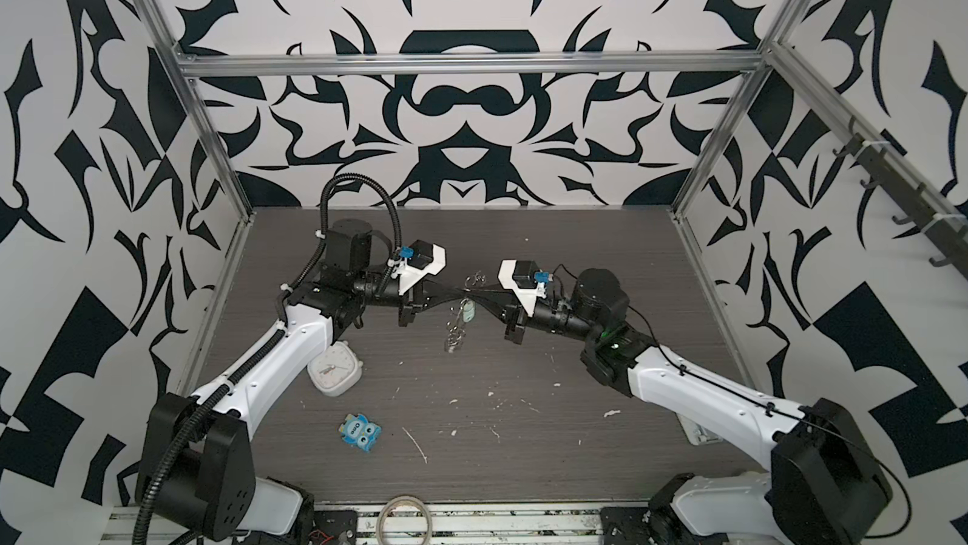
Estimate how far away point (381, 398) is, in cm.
90.5
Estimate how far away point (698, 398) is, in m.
0.519
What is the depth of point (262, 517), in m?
0.569
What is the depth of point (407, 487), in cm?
80.8
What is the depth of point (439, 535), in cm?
76.4
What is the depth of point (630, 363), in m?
0.591
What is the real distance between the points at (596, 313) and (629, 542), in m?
0.419
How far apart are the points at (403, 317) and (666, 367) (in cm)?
35.8
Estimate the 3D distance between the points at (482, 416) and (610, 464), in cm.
24.2
